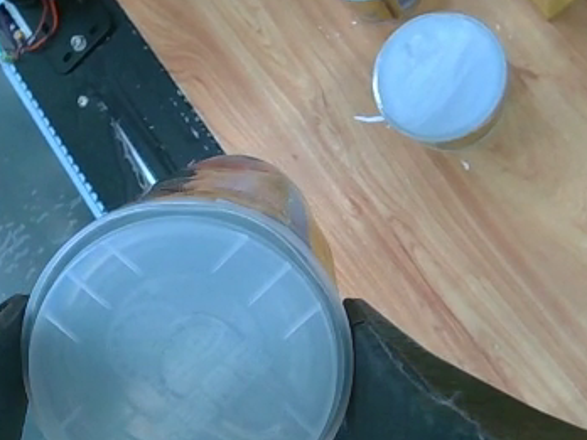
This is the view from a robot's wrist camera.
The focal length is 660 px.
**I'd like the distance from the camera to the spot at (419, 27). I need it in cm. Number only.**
40.1

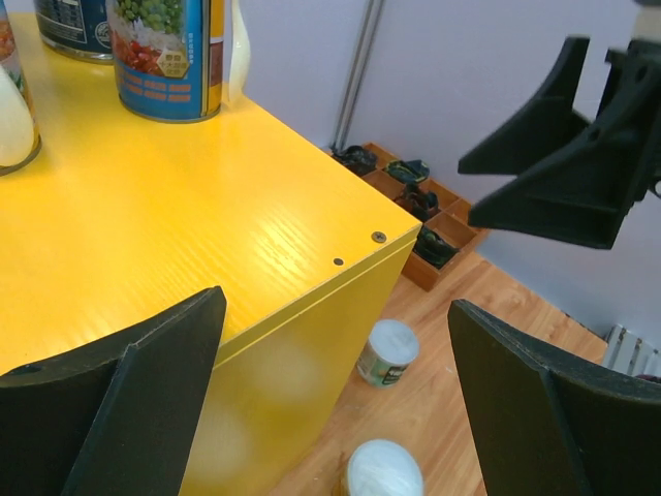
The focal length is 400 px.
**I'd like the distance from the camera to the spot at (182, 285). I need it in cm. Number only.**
16.5

